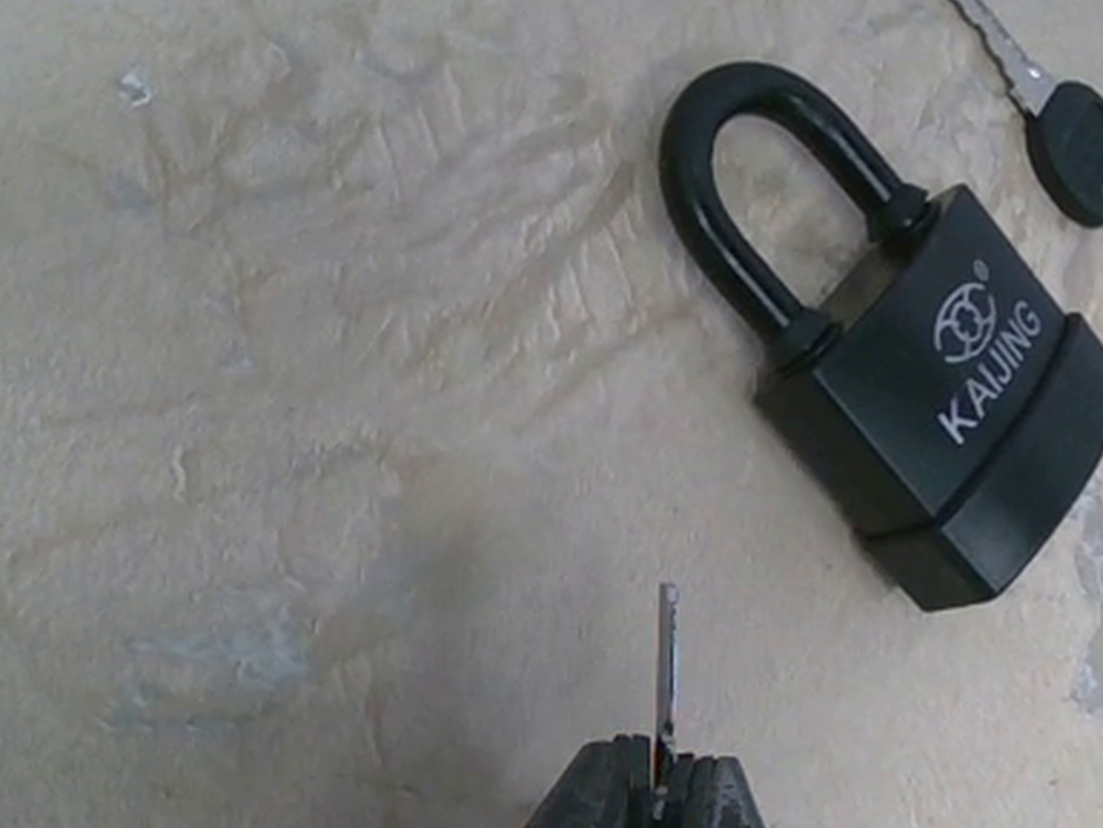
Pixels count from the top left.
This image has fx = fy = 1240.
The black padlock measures 5 centimetres across.
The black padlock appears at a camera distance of 19 centimetres.
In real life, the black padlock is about 9 centimetres long.
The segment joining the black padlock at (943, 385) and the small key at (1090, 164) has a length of 9 centimetres.
